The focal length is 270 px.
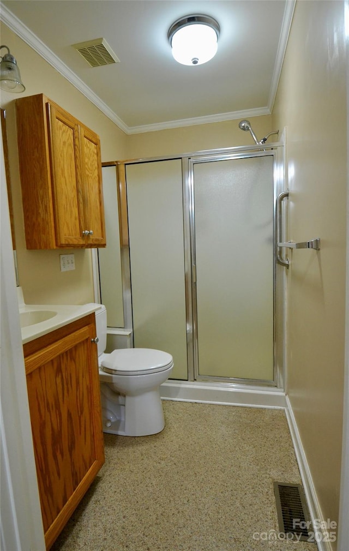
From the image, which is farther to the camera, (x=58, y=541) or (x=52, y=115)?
(x=52, y=115)

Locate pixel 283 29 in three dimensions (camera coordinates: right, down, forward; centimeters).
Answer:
(66, -150, 167)

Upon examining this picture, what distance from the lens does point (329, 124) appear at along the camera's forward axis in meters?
0.93

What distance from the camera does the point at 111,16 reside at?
5.12 feet

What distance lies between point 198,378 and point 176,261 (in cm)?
99

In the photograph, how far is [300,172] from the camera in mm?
1423

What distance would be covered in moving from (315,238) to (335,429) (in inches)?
27.5

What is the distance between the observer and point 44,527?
99 cm

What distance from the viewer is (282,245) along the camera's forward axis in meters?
1.59

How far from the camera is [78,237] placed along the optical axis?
172cm

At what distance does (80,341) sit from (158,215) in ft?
4.36

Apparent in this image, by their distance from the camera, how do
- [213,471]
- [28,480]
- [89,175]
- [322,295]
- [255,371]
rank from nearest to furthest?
[28,480] < [322,295] < [213,471] < [89,175] < [255,371]

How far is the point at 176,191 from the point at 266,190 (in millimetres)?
692

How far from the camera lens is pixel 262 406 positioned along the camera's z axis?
2053 millimetres

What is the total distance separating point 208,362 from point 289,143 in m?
1.70

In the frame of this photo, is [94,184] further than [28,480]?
Yes

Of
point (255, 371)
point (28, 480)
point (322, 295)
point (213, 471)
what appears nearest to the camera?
point (28, 480)

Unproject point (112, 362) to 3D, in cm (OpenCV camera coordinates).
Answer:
(-40, 57, 179)

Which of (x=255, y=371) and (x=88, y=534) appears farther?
(x=255, y=371)

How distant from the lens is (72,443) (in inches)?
45.8

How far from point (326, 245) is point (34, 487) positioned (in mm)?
1176

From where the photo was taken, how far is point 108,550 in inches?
43.1

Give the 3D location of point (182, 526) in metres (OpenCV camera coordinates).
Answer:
(0.03, 1.08, 1.18)
